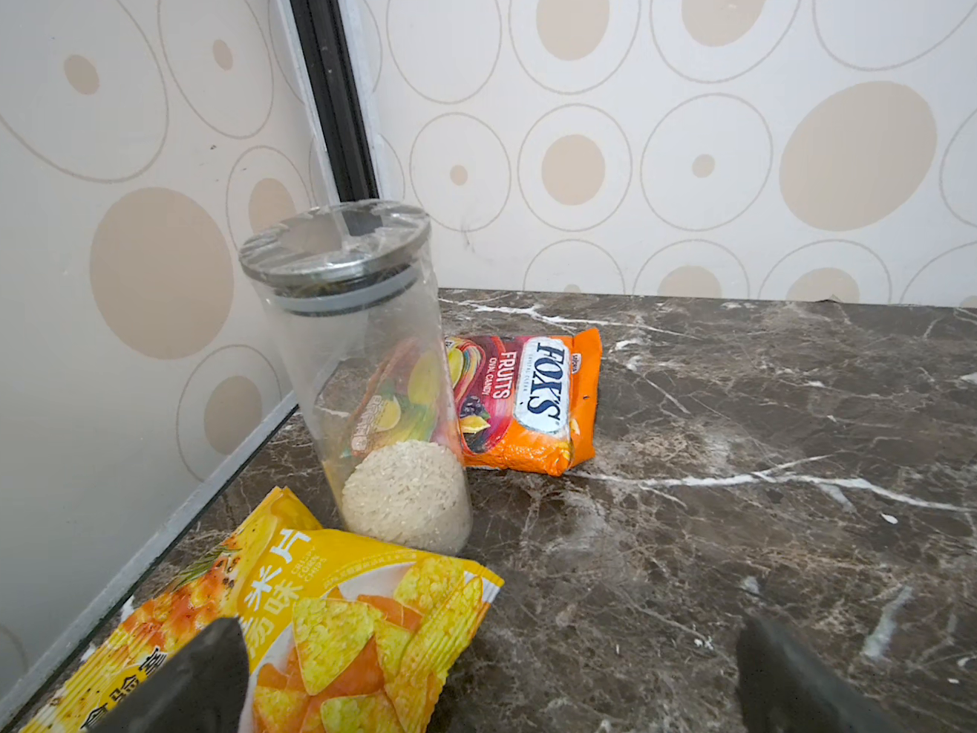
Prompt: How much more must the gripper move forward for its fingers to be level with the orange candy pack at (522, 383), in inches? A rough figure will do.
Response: ~8 inches

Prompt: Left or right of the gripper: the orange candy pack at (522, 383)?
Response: Right

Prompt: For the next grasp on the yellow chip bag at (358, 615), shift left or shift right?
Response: Left

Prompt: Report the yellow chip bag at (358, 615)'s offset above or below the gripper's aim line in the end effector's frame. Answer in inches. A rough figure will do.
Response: Down: 3 inches

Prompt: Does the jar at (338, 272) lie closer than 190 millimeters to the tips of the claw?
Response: Yes

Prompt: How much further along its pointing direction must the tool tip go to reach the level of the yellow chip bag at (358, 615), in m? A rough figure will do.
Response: ~0.06 meters

